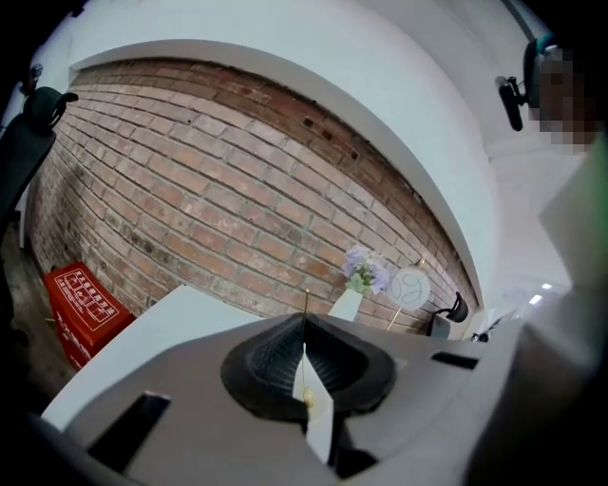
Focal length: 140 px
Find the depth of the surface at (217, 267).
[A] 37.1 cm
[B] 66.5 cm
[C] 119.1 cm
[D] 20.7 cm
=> A
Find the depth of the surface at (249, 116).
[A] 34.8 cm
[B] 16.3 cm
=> A
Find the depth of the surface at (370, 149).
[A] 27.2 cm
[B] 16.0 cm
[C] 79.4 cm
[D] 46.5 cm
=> D
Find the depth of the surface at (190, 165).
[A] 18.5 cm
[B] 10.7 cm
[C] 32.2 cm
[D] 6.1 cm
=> C
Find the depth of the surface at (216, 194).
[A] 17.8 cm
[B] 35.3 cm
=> B
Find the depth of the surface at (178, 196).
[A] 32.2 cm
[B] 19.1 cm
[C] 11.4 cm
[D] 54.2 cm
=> A
